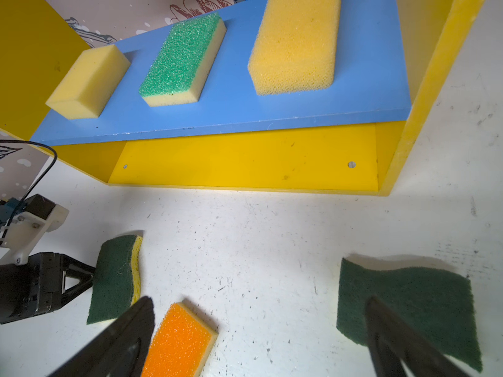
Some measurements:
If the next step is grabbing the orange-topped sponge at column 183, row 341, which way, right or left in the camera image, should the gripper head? Left
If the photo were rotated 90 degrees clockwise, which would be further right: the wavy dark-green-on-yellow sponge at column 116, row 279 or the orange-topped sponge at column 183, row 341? The wavy dark-green-on-yellow sponge
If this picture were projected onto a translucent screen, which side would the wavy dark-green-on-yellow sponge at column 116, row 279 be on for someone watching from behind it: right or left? Right
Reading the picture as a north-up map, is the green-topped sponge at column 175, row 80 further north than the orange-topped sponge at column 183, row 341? Yes
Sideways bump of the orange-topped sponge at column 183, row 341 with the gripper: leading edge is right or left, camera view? Left
